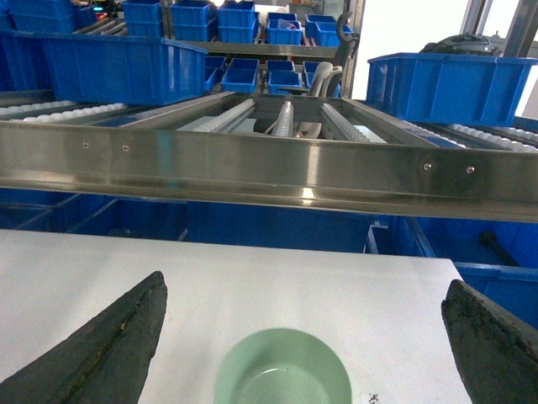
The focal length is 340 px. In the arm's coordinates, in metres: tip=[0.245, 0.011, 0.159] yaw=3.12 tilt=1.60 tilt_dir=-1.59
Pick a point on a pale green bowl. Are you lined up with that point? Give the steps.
Pale green bowl: at (284, 369)
Going straight down, the gripper lands: below the image
Gap right in the image: about 0.005 m
Gap up in the image: about 0.148 m
Image right, in the arm's axes = (cos(yaw), sin(yaw)) = (cos(3.12), sin(3.12)) = (-1.000, 0.022)
Image up, in the arm's axes = (-sin(yaw), cos(yaw)) = (-0.022, -1.000)
Move = gap right * image right + gap up * image up = 0.005 * (-1.000, 0.022) + 0.148 * (-0.022, -1.000) = (-0.008, -0.148) m
Goal = tip + move = (0.245, 0.011) + (-0.008, -0.148) = (0.237, -0.137) m
Distance to move = sqrt((-0.008)^2 + (-0.148)^2) = 0.148 m
Lined up (within 0.02 m)? 0.148 >= 0.02, so no
